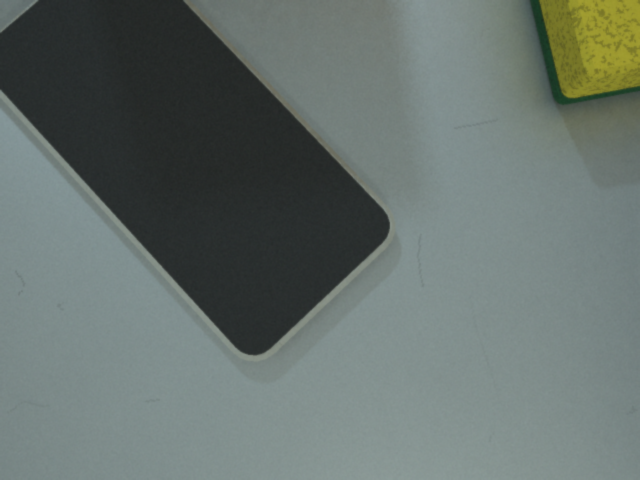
Operator: Is distance camera to the spot at (126, 179) smaller than 5 in? (Y/N)
Robot: N
Operator: From where this photo was taken, how far away is the spot at (574, 297)?
Robot: 8.3 in
Operator: How far is the spot at (278, 93) from where the picture was taken?
Robot: 8.3 in
Operator: Depth of the spot at (337, 223) from the viewer?
Robot: 8.0 in
Operator: Find the distance between the spot at (278, 93) and the spot at (597, 20).
Robot: 4.0 in
Operator: the depth at the spot at (135, 56)?
Robot: 8.3 in
